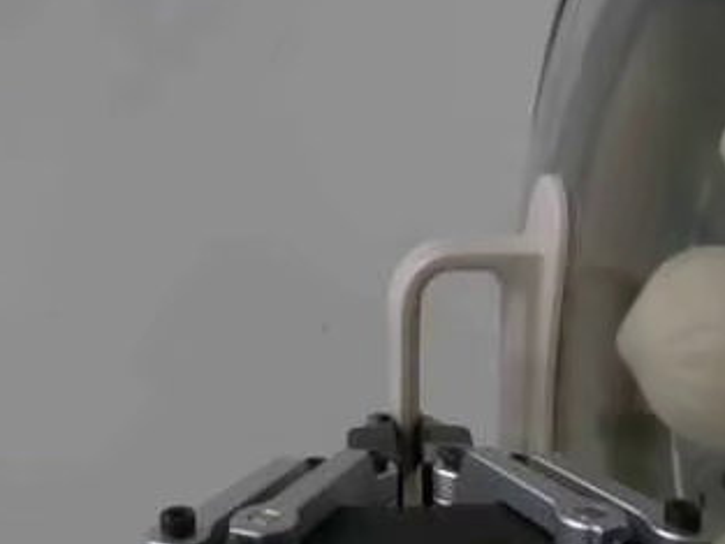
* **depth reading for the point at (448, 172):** 54 cm.
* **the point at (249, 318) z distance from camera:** 56 cm.
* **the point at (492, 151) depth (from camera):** 53 cm.
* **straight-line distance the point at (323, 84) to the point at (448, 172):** 11 cm.
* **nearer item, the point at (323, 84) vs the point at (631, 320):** The point at (631, 320).
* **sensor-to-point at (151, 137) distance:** 53 cm.
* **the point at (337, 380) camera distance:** 57 cm.
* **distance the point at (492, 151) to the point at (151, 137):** 24 cm.
